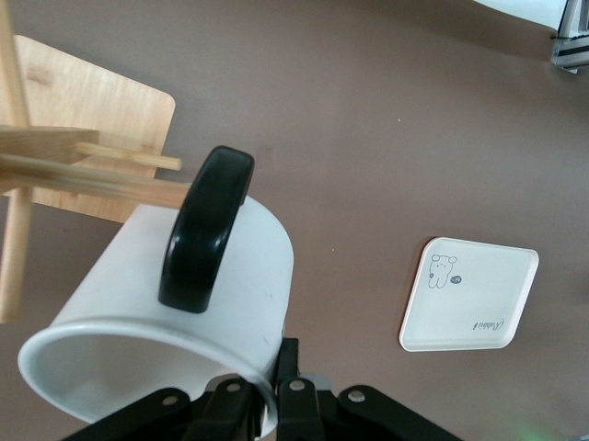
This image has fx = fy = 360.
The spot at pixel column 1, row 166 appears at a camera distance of 16.0 centimetres.
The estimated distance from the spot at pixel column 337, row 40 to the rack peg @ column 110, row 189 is 41.3 centimetres.
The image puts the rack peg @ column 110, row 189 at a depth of 16.4 centimetres.
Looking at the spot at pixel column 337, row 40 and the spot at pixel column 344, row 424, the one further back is the spot at pixel column 337, row 40.
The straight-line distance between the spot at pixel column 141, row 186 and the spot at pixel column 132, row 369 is 8.1 centimetres.
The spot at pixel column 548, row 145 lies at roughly 67.6 centimetres from the camera.
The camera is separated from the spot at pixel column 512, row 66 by 59.7 centimetres.
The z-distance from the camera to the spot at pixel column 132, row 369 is 15.7 centimetres.
